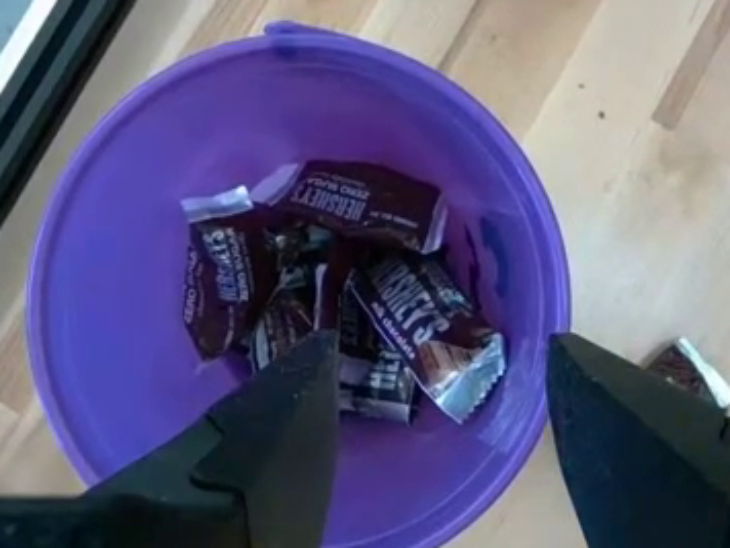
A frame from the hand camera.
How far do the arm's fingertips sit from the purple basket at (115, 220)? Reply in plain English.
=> The purple basket at (115, 220) sits 0.134m from the gripper's fingertips.
